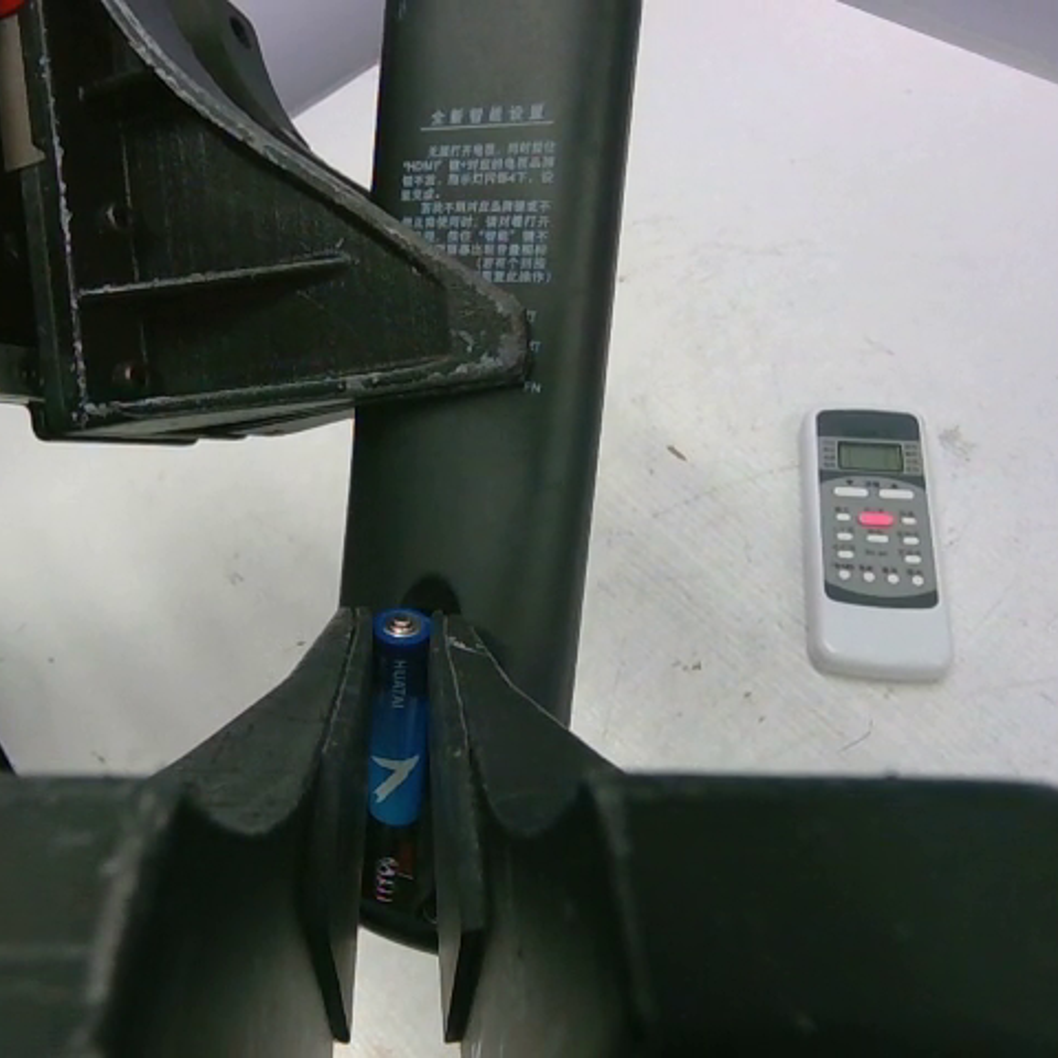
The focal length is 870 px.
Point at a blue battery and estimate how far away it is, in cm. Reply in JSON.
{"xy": [400, 629], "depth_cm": 14.1}
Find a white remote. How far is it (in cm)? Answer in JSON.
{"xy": [878, 618], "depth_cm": 35.9}
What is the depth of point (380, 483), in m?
0.159
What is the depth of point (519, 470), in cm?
14.8
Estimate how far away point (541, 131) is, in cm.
14.5
